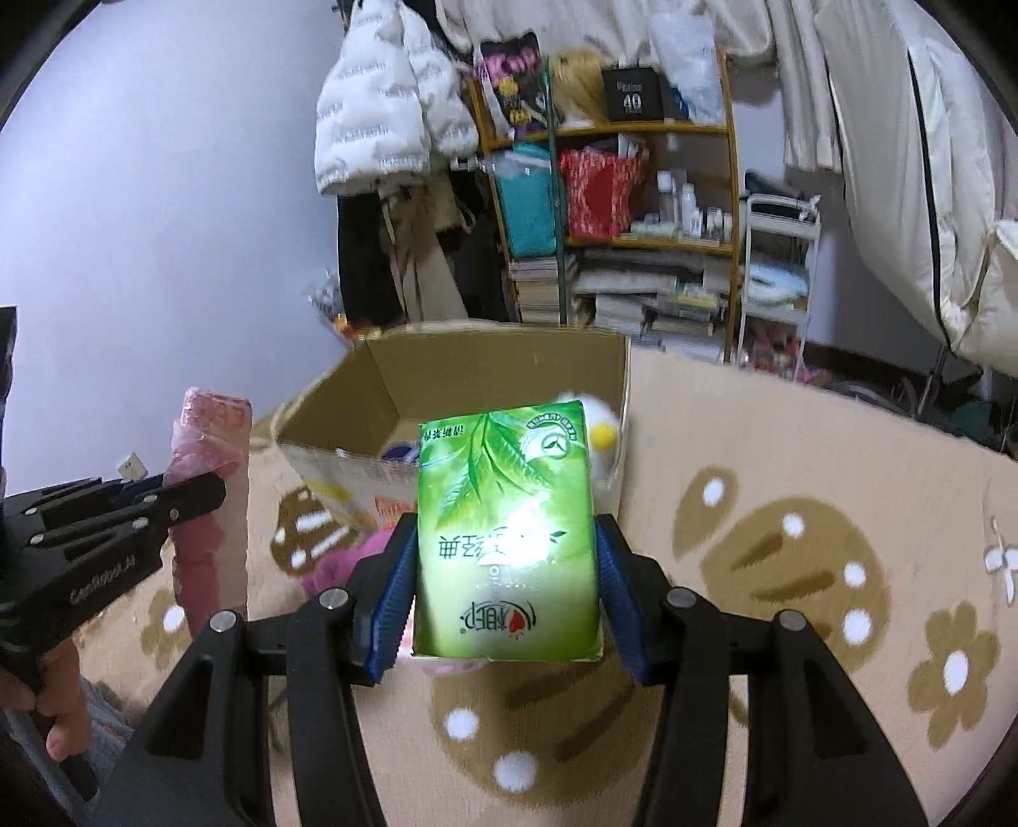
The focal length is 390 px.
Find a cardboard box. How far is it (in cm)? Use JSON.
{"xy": [401, 380], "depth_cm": 37.6}
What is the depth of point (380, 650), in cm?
6.5
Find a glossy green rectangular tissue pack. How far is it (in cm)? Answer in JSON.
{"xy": [507, 570], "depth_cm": 9.6}
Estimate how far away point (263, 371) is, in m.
1.136
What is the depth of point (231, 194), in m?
0.851
